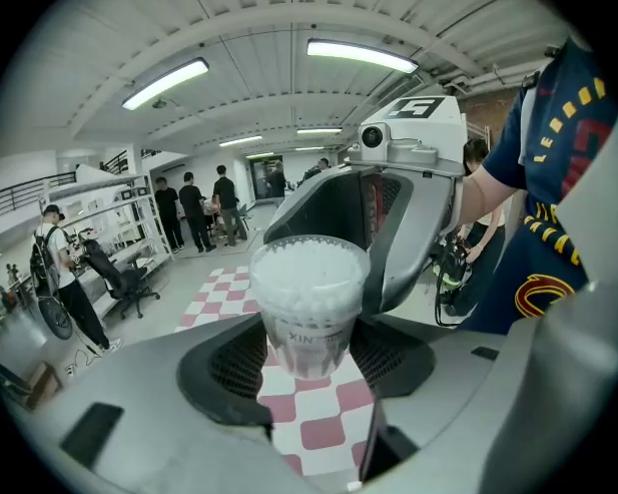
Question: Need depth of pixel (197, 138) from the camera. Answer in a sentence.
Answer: The depth of pixel (197, 138) is 307.6 cm.

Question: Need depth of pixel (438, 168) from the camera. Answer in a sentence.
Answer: The depth of pixel (438, 168) is 7.5 cm.

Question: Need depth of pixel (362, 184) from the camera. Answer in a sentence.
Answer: The depth of pixel (362, 184) is 11.7 cm.

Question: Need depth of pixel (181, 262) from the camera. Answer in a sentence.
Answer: The depth of pixel (181, 262) is 261.3 cm.

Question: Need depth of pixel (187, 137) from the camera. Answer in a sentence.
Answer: The depth of pixel (187, 137) is 276.1 cm.

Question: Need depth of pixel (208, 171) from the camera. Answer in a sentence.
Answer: The depth of pixel (208, 171) is 439.0 cm.

